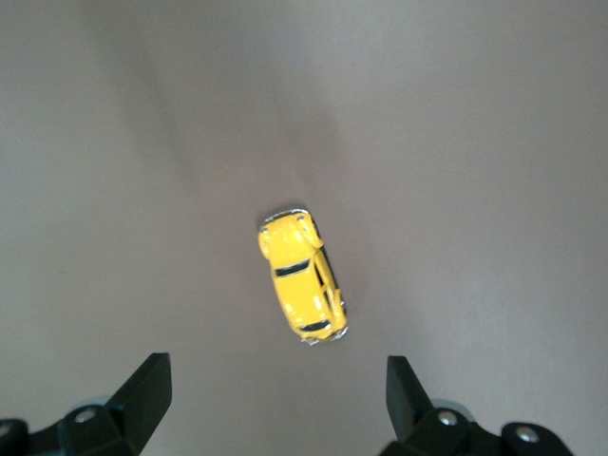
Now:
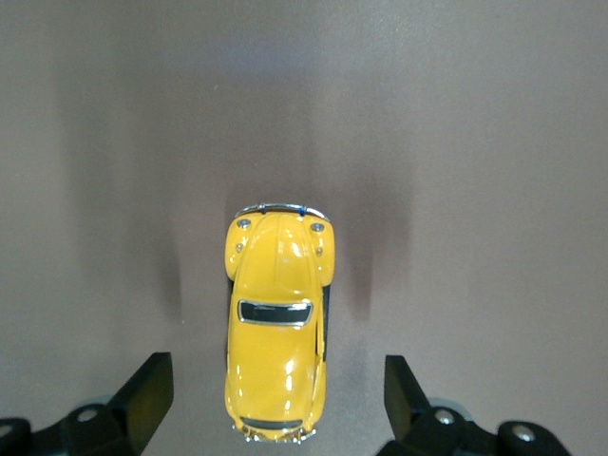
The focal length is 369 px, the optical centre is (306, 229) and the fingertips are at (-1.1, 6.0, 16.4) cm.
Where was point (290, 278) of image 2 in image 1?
[294, 249]
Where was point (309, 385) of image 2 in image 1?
[325, 302]
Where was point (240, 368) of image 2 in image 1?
[287, 300]
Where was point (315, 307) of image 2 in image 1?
[312, 259]
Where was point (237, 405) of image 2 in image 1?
[295, 321]
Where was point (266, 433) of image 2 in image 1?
[318, 334]
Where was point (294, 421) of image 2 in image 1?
[326, 320]
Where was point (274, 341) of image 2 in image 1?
[297, 282]
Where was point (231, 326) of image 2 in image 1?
[274, 281]
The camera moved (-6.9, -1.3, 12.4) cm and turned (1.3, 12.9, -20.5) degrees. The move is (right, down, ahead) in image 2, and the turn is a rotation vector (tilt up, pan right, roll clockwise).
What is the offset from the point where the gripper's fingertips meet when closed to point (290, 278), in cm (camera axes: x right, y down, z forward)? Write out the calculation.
In image 1: (294, 249)
Lens distortion: small
With the camera's turn undone = (294, 249) rotated by (-1.3, -12.9, 20.5) degrees = (202, 237)
Shift in x = 202 - 290 = -88 px
Pixels from centre = 202 - 306 = -104 px
Depth = (focal length * move right - pixels from centre * move ahead) / shift = (369 * (-6.9) - (-104) * 12.4) / (-88) = (-2546.1 - (-1289.6)) / (-88) = -1256.5 / (-88) = 14.3 cm
Right of the camera = (x - centre x) * depth / focal length = (290 - 306) * 14.3 / 369 = -0.6 cm
Down from the camera = (y - centre y) * depth / focal length = (278 - 229) * 14.3 / 369 = 1.9 cm
Offset = (right, down, depth) - fingertips = (-0.6, 1.9, 14.3) - (-1.1, 6.0, 16.4) = (0.5, -4.1, -2.1) cm
Between the fingers? no
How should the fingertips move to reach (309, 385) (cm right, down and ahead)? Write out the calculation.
In image 1: (325, 302)
Lens distortion: small
With the camera's turn undone = (325, 302) rotated by (-1.3, -12.9, 20.5) degrees = (214, 299)
Shift in x = 214 - 309 = -95 px
Pixels from centre = 214 - 306 = -92 px
Depth = (focal length * move right - pixels from centre * move ahead) / shift = (369 * (-6.9) - (-92) * 12.4) / (-95) = (-2546.1 - (-1140.8)) / (-95) = -1405.3 / (-95) = 14.8 cm
Right of the camera = (x - centre x) * depth / focal length = (309 - 306) * 14.8 / 369 = 0.1 cm
Down from the camera = (y - centre y) * depth / focal length = (385 - 229) * 14.8 / 369 = 6.3 cm
Offset = (right, down, depth) - fingertips = (0.1, 6.3, 14.8) - (-1.1, 6.0, 16.4) = (1.2, 0.3, -1.6) cm
Between the fingers? yes
